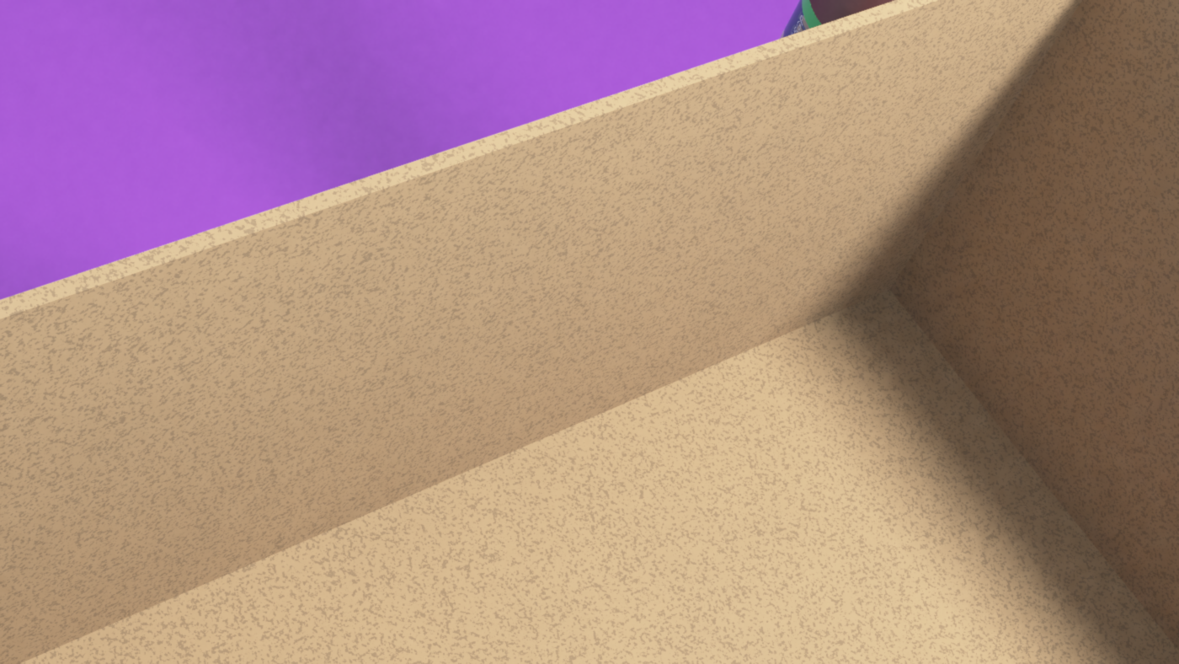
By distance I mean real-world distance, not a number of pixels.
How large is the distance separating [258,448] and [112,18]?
1.34m

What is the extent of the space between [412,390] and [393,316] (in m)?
0.06

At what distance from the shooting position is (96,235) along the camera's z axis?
1.87m

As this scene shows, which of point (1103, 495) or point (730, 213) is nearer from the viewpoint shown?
point (730, 213)

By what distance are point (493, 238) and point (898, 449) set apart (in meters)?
0.28

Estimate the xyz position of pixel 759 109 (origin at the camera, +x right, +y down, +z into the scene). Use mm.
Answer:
(57, -74, 765)

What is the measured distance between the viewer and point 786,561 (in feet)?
2.94

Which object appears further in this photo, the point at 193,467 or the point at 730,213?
the point at 730,213

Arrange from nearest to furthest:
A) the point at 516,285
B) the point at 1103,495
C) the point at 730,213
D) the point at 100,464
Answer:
1. the point at 100,464
2. the point at 516,285
3. the point at 730,213
4. the point at 1103,495

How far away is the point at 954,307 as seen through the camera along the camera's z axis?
0.97m

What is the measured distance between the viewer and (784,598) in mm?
884

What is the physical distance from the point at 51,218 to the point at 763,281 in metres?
1.10

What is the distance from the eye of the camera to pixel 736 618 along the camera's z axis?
34.32 inches

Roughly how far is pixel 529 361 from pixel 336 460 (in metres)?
0.08

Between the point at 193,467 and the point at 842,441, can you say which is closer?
the point at 193,467

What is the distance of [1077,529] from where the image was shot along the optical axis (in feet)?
3.11

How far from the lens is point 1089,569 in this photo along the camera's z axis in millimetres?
938

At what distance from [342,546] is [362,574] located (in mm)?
13

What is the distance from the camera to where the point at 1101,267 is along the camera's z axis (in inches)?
35.16

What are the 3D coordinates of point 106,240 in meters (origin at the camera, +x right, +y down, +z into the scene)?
(-0.395, -0.075, 1.870)

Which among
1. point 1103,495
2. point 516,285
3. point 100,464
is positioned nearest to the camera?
point 100,464

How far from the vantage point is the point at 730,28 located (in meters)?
2.24

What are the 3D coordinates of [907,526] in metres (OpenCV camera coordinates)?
(0.128, 0.078, 0.923)
